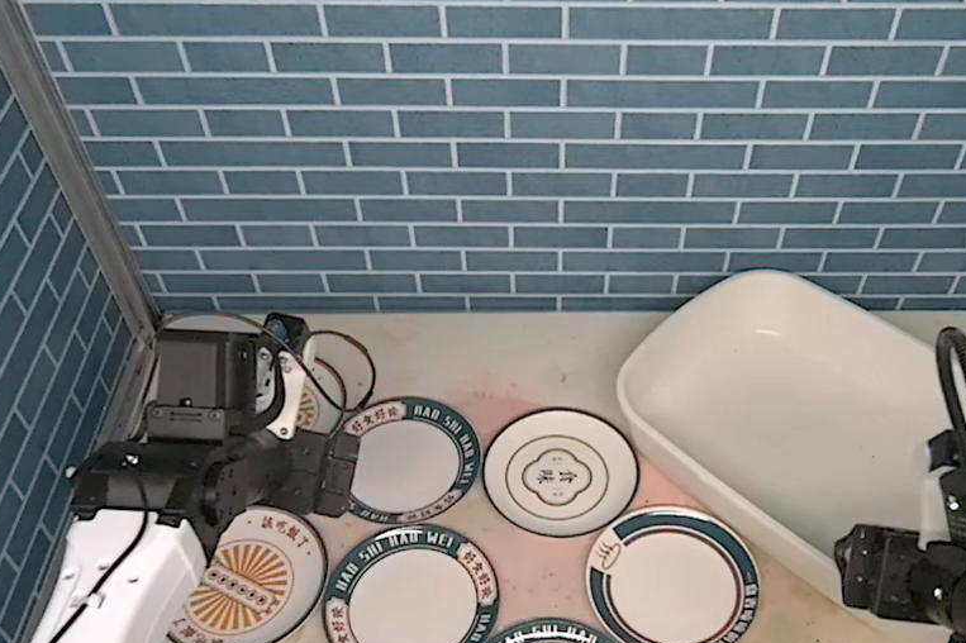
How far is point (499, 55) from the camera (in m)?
0.988
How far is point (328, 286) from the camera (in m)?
1.243
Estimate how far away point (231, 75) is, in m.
1.005
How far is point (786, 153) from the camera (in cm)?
107.8
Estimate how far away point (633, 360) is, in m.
1.074
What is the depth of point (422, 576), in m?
0.996
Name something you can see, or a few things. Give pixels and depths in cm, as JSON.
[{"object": "white plate grey emblem", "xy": [557, 470], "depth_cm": 107.4}]
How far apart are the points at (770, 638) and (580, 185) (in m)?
0.559
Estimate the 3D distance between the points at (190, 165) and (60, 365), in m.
0.275
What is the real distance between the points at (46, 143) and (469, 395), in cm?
55.0
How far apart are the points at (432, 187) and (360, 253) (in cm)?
14.9
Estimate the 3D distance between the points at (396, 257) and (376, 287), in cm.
7.1
